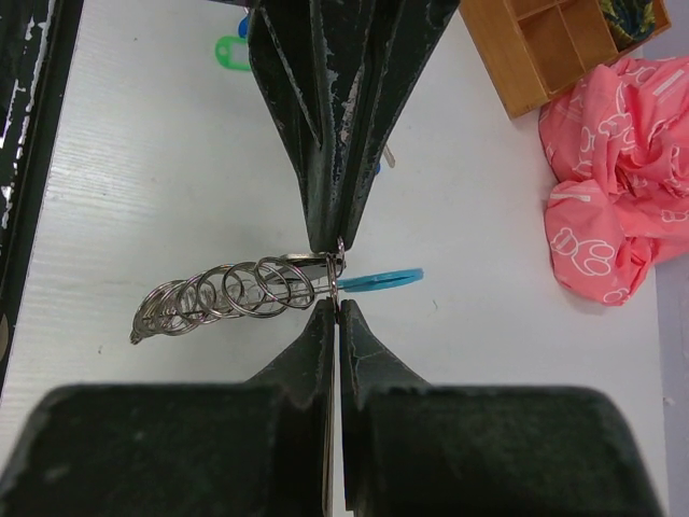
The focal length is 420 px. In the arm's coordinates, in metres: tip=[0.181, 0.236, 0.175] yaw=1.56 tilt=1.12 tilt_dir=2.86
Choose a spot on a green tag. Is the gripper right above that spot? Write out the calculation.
Green tag: pixel (230, 47)
Where the gripper would land: (224, 316)
Gap right in the image ≈ -0.006 m
Gap up in the image ≈ 0.202 m
Image right, in the arm's axes = (cos(yaw), sin(yaw)) = (cos(1.56), sin(1.56)) = (0.011, 1.000)
Image up, in the arm's axes = (-sin(yaw), cos(yaw)) = (-1.000, 0.011)
Move = gap right * image right + gap up * image up = -0.006 * (0.011, 1.000) + 0.202 * (-1.000, 0.011) = (-0.202, -0.004) m
Target = tip + move = (0.181, 0.236) + (-0.202, -0.004) = (-0.021, 0.232) m
Distance to move = sqrt((-0.202)^2 + (-0.004)^2) = 0.202 m
Lined up (within 0.02 m)? 0.202 >= 0.02, so no
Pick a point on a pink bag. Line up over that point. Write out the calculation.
Pink bag: pixel (616, 134)
Where the gripper would land: (224, 316)
Gap right in the image ≈ 0.347 m
Gap up in the image ≈ 0.179 m
Image right, in the arm's axes = (cos(yaw), sin(yaw)) = (cos(1.56), sin(1.56)) = (0.011, 1.000)
Image up, in the arm's axes = (-sin(yaw), cos(yaw)) = (-1.000, 0.011)
Move = gap right * image right + gap up * image up = 0.347 * (0.011, 1.000) + 0.179 * (-1.000, 0.011) = (-0.175, 0.349) m
Target = tip + move = (0.181, 0.236) + (-0.175, 0.349) = (0.006, 0.585) m
Distance to move = sqrt((-0.175)^2 + 0.349^2) = 0.390 m
Lined up before the move (within 0.02 m)? 0.390 >= 0.02, so no
